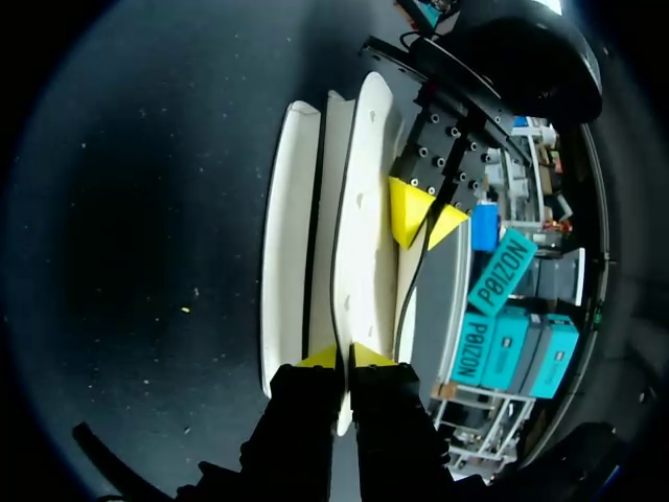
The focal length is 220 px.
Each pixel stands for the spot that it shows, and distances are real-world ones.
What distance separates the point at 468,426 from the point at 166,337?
3.783m

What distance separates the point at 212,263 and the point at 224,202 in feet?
0.099

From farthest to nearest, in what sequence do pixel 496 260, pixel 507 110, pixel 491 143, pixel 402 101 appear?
pixel 496 260, pixel 402 101, pixel 491 143, pixel 507 110

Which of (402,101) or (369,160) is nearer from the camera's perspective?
(369,160)

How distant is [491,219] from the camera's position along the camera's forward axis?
0.727m

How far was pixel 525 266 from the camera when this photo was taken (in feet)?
2.126

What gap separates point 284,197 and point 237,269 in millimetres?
48

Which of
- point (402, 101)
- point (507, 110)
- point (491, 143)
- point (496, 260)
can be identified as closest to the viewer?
point (507, 110)

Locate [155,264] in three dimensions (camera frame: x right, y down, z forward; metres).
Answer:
(-0.083, 0.002, 0.070)

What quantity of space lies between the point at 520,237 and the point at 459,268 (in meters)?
0.289

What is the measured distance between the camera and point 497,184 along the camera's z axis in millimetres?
2066

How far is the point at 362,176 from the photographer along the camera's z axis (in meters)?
0.102

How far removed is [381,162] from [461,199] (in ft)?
0.182

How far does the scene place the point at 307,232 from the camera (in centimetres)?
13.1

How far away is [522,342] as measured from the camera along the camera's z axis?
2.221 ft

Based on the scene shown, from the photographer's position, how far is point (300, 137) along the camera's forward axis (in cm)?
12.2

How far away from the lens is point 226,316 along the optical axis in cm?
10.0

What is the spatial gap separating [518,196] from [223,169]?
282.8cm

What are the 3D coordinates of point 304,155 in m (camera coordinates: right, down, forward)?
(-0.026, -0.065, 0.125)

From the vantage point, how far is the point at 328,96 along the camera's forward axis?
139 mm

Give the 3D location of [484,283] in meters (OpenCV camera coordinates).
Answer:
(0.556, 0.094, 0.764)

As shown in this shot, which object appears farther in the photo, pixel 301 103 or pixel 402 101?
pixel 402 101
